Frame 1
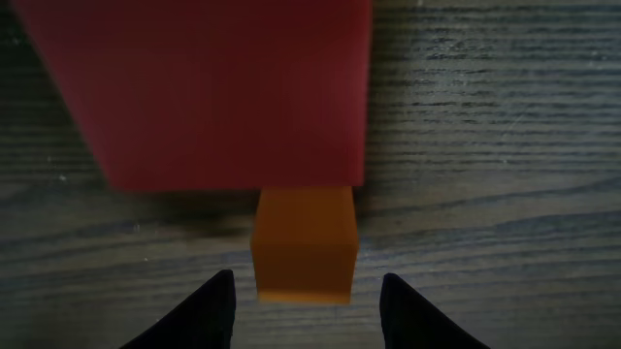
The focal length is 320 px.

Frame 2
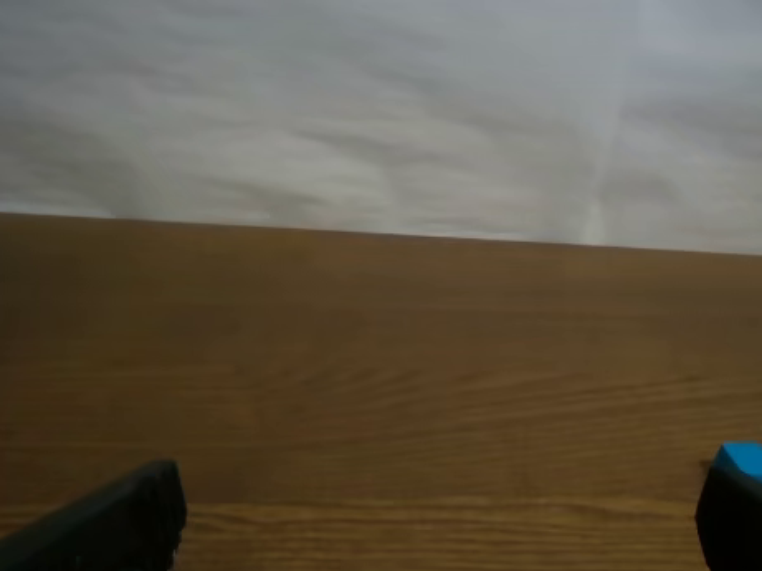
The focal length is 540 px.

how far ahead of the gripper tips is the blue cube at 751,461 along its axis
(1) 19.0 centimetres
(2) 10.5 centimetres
(1)
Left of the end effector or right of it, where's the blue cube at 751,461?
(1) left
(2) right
(2)
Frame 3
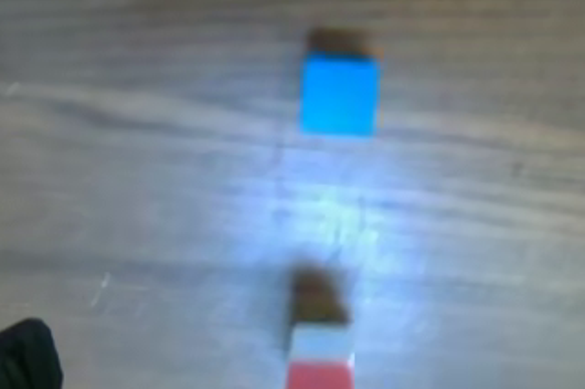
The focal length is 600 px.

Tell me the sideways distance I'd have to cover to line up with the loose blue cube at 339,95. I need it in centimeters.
0.3 centimetres to the right
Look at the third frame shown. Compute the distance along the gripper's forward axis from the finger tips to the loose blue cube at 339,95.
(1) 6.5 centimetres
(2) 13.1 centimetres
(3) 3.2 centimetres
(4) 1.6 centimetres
(2)
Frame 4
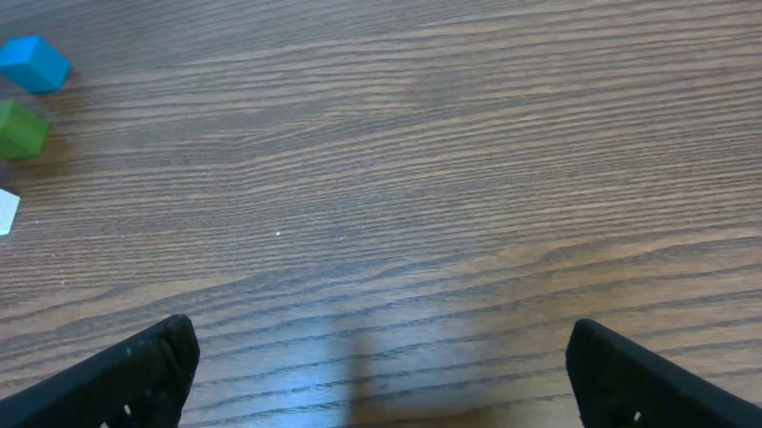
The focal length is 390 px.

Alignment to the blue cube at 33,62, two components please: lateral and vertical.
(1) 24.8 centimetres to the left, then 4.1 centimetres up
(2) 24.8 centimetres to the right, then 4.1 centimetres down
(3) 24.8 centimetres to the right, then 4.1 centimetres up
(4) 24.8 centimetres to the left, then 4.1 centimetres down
(1)
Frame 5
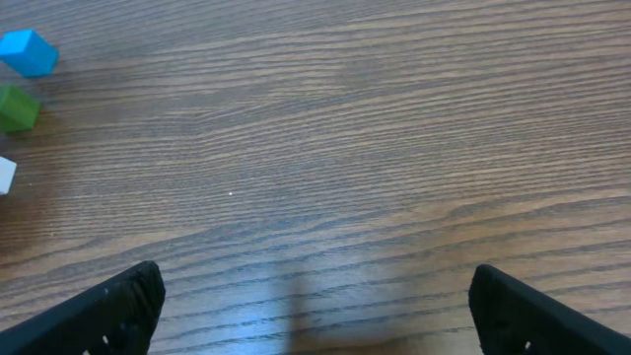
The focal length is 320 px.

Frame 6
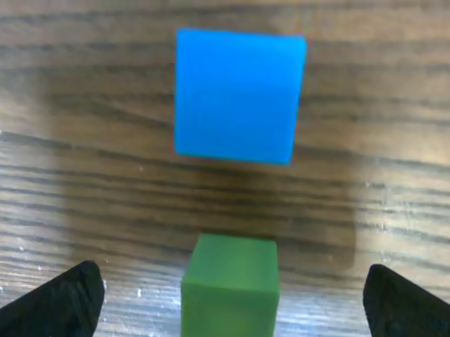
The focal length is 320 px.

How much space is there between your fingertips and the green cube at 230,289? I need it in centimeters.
1.6 centimetres
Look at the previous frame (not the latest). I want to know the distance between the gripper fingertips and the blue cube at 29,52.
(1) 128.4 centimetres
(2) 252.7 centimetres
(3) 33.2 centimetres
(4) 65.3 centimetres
(3)
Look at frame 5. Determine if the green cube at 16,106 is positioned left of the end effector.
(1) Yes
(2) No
(1)
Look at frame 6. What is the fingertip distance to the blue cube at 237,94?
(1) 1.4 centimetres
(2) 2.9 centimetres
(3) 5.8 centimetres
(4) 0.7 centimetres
(3)
